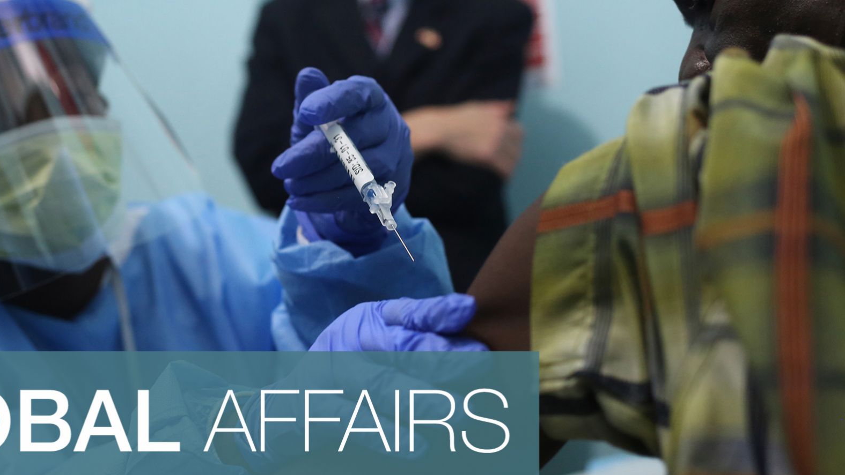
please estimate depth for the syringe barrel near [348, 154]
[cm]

81.8 cm

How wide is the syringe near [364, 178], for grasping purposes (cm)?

1.3 cm

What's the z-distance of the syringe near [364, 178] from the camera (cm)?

80.4 cm

